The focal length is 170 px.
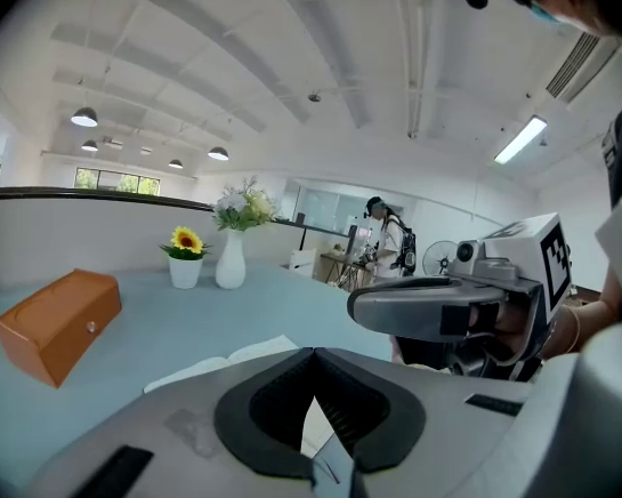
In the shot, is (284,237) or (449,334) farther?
(284,237)

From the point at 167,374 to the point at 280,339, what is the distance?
23.3 centimetres

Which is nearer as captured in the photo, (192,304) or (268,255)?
(192,304)

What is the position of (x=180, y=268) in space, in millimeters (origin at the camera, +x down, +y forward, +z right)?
(51, 423, -374)

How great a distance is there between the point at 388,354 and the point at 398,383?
423 millimetres

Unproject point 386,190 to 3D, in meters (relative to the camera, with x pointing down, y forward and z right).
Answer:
(-1.189, 3.235, 1.494)

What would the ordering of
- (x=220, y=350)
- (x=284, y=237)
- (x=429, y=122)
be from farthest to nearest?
(x=429, y=122)
(x=284, y=237)
(x=220, y=350)

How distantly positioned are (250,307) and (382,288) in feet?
1.403

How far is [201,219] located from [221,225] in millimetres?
211

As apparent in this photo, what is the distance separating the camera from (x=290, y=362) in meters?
0.080

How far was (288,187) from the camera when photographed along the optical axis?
4362 millimetres

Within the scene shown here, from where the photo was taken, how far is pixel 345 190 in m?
3.893

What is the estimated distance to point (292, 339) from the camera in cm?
36.4

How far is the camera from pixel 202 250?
47.6 centimetres

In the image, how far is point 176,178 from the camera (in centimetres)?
465.5

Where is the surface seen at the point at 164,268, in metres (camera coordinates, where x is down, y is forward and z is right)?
(0.064, 0.519, -0.538)

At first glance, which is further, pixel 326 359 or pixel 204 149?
pixel 204 149

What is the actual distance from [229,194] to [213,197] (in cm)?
552.8

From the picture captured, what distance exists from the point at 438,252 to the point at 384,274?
78.77 inches

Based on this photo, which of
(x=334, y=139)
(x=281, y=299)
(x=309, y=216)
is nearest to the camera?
(x=281, y=299)

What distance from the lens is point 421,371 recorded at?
59 mm

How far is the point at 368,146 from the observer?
3.336 metres

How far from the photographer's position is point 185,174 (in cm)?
503.5
